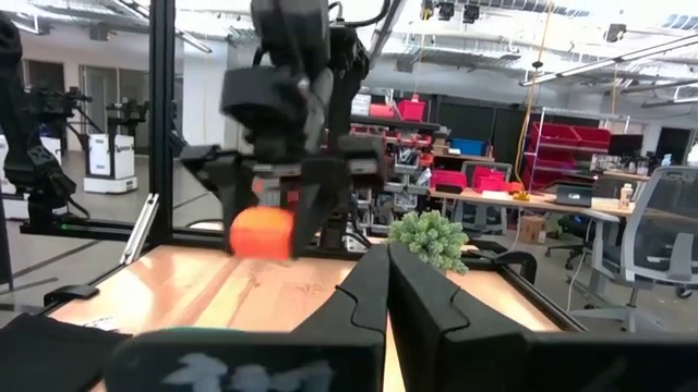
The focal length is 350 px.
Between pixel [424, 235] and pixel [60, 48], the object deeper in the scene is pixel [60, 48].
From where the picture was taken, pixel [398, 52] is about 180 inches away.
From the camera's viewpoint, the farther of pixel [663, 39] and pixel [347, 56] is pixel [663, 39].
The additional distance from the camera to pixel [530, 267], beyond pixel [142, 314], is 11 inches.
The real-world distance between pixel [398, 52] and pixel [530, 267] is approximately 171 inches.
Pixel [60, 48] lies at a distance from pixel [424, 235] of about 212 inches.
